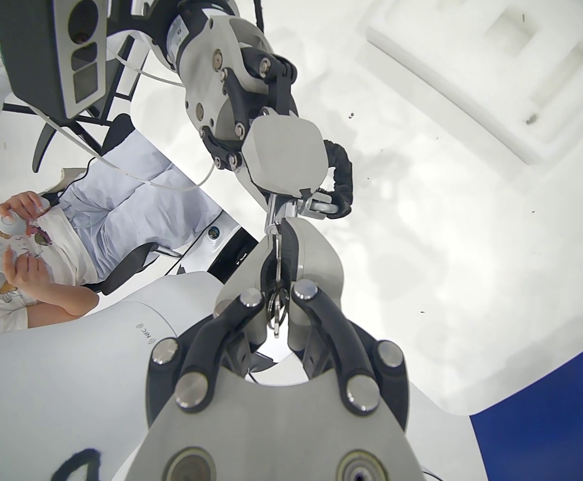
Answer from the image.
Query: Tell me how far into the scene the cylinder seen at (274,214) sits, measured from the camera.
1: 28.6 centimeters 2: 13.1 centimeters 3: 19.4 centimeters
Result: 2
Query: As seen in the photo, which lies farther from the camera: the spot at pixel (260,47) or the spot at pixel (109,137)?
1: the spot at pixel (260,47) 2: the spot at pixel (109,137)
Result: 2
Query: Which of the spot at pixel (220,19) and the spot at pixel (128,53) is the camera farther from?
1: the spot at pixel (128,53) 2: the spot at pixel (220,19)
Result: 1
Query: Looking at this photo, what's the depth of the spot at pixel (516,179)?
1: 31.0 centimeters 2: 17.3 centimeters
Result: 1
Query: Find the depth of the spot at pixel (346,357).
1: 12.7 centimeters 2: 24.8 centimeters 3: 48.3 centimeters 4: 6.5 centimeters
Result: 4
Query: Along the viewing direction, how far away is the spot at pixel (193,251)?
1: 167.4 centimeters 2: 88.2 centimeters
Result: 2
